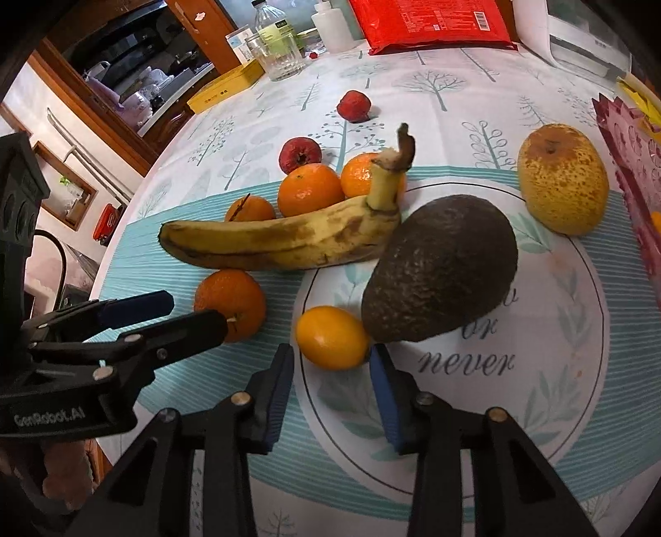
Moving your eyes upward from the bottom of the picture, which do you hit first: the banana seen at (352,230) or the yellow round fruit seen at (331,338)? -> The yellow round fruit
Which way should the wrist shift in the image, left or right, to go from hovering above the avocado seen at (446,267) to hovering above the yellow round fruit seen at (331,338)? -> Left
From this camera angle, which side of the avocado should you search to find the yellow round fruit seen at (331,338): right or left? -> Left
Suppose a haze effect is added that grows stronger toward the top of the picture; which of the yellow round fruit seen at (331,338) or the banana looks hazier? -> The banana
